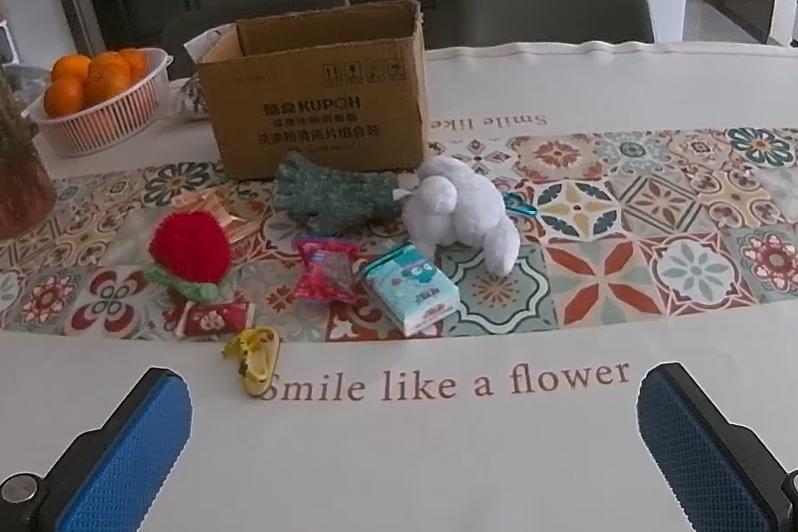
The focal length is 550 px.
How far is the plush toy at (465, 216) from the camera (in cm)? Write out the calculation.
Actual size: about 9.8 cm
Edge pixels: (408, 198), (518, 234)
Apparent size = sqrt((518 - 408)^2 + (234 - 198)^2) = 116 px
Depth = focal length * actual size / apparent size = 550 * 9.8 / 116 = 46.5 cm
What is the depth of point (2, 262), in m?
0.542
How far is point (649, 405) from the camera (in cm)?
10.4
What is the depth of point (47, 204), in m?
0.615
